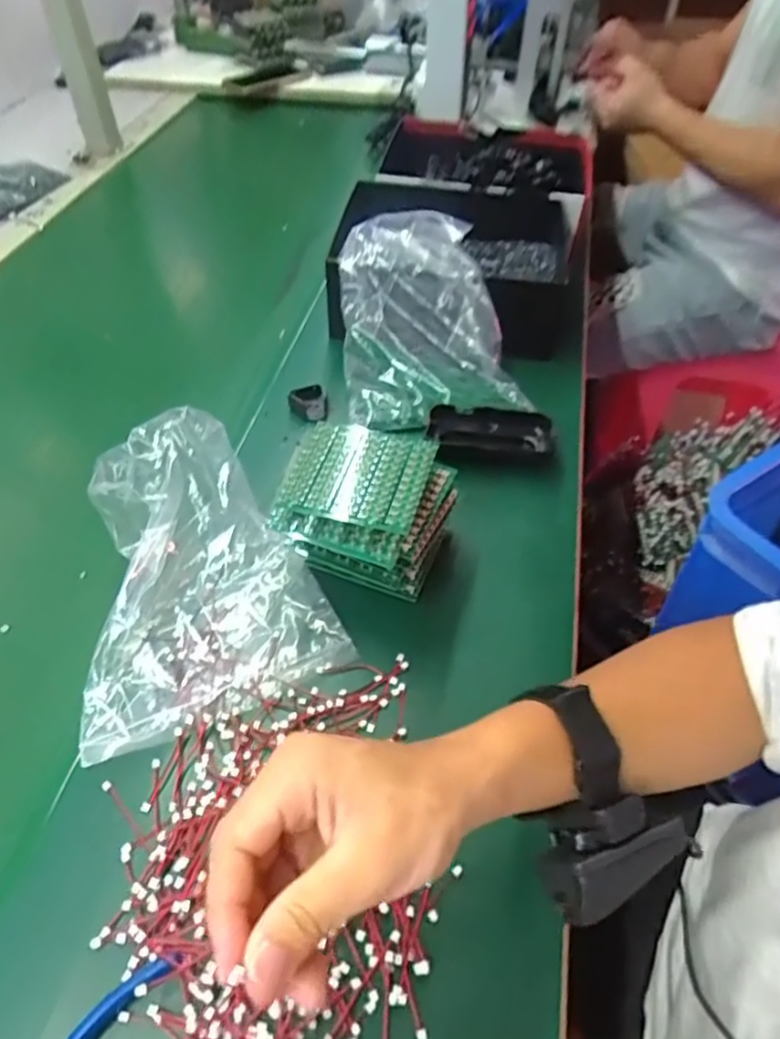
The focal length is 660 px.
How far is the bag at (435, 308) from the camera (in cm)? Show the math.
Edges: (421, 211), (421, 428)
Physical size ≈ 20.1 cm
Size in pixels = 428 - 211 = 217 px
Depth = focal length × physical size / size in pixels = 660 × 20.1 / 217 = 61.1 cm
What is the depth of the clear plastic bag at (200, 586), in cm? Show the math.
Edges: (173, 408), (170, 739)
Physical size ≈ 22.7 cm
Size in pixels = √((173 - 170)² + (739 - 408)²) = 331 px
Depth = focal length × physical size / size in pixels = 660 × 22.7 / 331 = 45.3 cm
